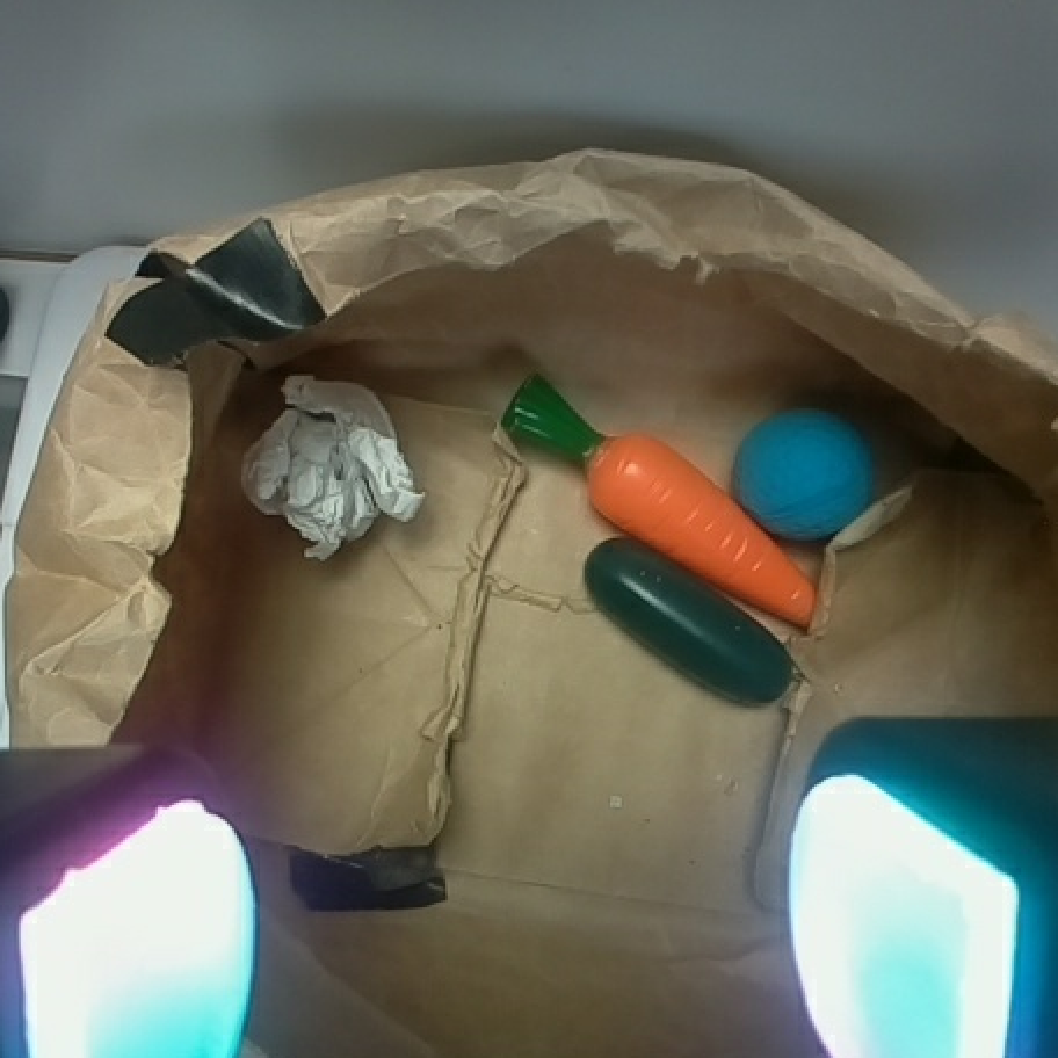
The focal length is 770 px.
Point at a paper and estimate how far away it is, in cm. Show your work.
Position in the image: (325, 469)
Edges: (285, 384), (354, 536)
Size in the image = sqrt((354 - 285)**2 + (536 - 384)**2) = 167 px
Real size ~ 4.8 cm
Distance = focal length * real size / size in the image = 770 * 4.8 / 167 = 22.1 cm
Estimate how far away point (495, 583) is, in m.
0.25
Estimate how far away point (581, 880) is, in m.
0.24
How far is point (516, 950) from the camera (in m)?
0.23
